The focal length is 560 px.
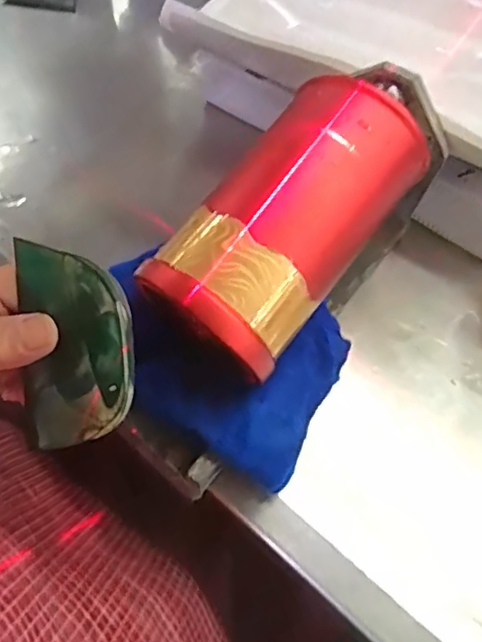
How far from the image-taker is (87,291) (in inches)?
9.54

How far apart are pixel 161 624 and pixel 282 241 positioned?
22.5cm

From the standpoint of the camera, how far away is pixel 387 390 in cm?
39.2

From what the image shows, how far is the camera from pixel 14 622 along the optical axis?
263 mm

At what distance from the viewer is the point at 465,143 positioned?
363mm

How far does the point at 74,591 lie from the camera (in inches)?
12.29

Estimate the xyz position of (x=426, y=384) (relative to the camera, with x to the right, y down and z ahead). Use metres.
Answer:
(0.116, 0.036, 0.400)

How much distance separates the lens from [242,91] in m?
0.47

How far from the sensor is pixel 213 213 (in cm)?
30.3

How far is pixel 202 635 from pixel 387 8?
0.50m

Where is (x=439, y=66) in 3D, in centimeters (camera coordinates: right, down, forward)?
(16.4, -21.7, 47.0)

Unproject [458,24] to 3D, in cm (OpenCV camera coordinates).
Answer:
(18.5, -25.9, 47.8)

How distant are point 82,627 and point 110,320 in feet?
0.53

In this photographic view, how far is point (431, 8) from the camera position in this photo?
0.48 metres

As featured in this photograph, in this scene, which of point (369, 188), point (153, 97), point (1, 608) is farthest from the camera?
point (153, 97)

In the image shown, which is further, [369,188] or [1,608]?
[369,188]

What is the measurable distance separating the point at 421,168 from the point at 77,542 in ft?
0.98

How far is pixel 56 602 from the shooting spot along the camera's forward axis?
296 millimetres

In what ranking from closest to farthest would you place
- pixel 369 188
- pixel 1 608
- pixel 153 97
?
pixel 1 608
pixel 369 188
pixel 153 97

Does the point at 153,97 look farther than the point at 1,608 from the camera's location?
Yes

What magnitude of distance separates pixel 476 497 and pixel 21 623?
0.850 ft

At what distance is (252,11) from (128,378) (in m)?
0.38

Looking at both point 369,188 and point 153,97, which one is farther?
point 153,97
